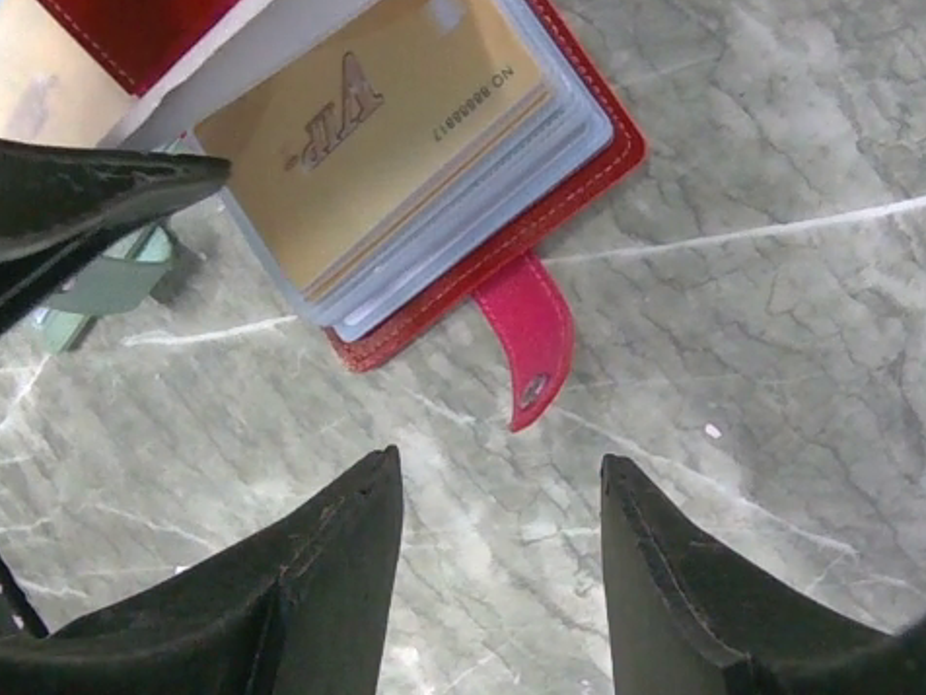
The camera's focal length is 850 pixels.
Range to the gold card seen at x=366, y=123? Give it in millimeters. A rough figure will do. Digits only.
207
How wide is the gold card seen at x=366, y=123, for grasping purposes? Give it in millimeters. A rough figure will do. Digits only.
48
